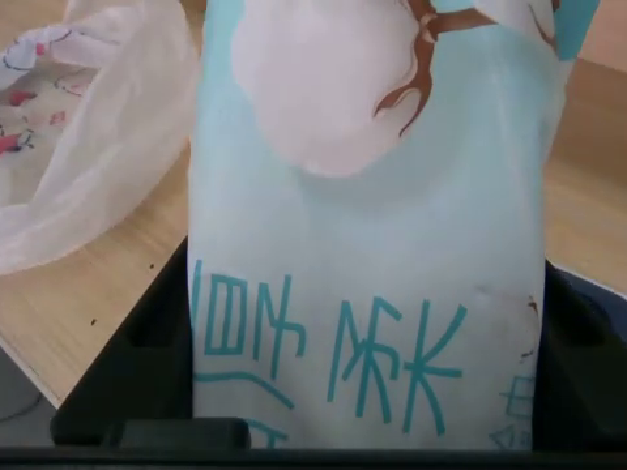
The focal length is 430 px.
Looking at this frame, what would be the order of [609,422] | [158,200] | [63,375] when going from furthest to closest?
[158,200] → [63,375] → [609,422]

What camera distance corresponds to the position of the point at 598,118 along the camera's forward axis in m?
0.379

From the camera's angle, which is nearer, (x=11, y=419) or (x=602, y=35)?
(x=602, y=35)

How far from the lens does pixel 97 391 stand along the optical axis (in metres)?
0.072

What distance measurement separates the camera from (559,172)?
0.352 metres

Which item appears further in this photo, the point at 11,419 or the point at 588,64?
the point at 11,419

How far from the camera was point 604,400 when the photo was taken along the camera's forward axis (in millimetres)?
69

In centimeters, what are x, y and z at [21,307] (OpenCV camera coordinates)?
(-20.0, 5.0, 29.3)

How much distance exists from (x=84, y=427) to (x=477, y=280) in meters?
0.070

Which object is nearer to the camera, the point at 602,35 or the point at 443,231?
the point at 443,231

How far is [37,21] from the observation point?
516mm

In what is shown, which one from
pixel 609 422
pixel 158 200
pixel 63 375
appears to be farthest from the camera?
pixel 158 200

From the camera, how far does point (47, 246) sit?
30.0 cm

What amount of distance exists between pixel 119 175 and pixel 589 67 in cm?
43.1

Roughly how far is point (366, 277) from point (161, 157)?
0.302 m

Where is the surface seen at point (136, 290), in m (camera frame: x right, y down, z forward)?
(-0.123, 0.039, 0.297)

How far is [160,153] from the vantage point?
1.113 ft

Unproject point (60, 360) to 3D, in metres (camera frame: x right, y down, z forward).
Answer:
(-0.161, 0.080, 0.272)

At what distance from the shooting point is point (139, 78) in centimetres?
31.7

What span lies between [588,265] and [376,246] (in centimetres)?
29.5

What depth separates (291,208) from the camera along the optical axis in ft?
0.264

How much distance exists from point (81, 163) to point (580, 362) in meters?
0.307

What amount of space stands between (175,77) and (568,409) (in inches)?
14.39
